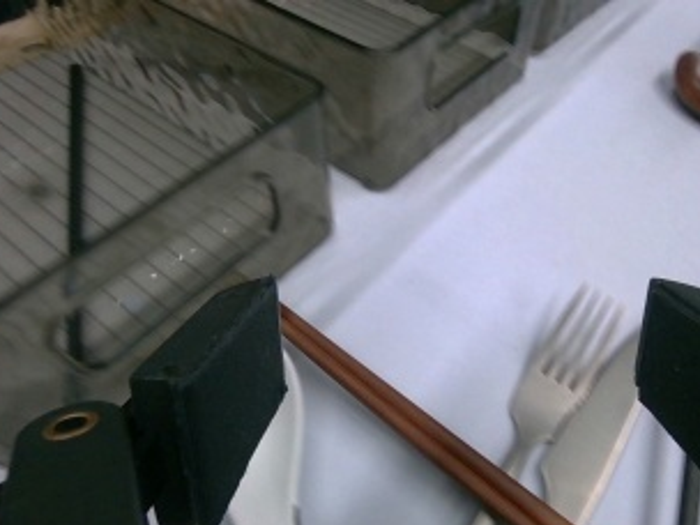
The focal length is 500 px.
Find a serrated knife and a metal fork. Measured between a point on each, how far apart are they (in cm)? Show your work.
Serrated knife: pixel (581, 459), depth ~ 17.7 cm
Metal fork: pixel (560, 374), depth ~ 20.0 cm
Difference across the image ~ 2.6 cm
Depth difference = 20.0 - 17.7 = 2.3 cm
Total distance = sqrt(difference across the image**2 + depth difference**2) = sqrt(2.6**2 + 2.3**2) = 3.5 cm
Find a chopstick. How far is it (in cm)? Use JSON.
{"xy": [507, 498], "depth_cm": 16.0}
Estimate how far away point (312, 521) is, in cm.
16.3
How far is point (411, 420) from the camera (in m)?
0.171
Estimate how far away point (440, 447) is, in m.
0.167
